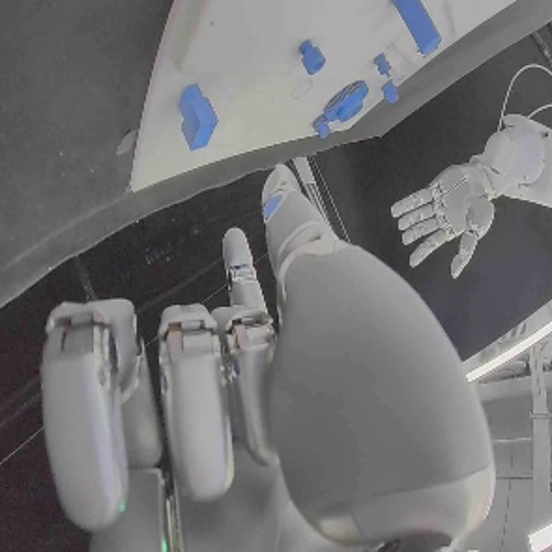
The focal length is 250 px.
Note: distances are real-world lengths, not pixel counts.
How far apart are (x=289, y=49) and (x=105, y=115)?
10.8cm

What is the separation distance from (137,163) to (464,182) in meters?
0.45

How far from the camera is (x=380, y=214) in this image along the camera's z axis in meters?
1.05

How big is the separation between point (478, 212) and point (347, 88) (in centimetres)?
26.9

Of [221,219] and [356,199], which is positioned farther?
[356,199]

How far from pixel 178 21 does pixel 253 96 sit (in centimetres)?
10.1

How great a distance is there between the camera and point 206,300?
732 millimetres

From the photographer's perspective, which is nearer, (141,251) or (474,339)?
(141,251)

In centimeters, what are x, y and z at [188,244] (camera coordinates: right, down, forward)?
(-26.0, -7.5, 72.4)

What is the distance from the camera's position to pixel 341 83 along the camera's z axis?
23.3 centimetres

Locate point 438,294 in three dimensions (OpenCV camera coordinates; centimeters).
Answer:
(77.0, 7.1, 103.7)

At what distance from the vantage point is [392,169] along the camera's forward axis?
3.196 ft

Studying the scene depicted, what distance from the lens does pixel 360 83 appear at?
9.84 inches

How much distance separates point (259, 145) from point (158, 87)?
0.17 meters

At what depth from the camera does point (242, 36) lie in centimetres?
9.9

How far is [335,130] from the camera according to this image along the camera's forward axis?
385 millimetres

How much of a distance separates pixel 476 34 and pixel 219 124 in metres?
0.42

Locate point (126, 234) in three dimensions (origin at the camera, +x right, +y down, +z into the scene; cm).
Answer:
(-41.2, -9.0, 62.9)

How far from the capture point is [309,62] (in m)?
0.13

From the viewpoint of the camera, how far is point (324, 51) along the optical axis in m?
0.15

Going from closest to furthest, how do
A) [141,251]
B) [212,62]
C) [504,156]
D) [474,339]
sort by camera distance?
1. [212,62]
2. [504,156]
3. [141,251]
4. [474,339]

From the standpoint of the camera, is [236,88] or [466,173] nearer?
[236,88]

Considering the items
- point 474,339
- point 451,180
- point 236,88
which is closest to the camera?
point 236,88
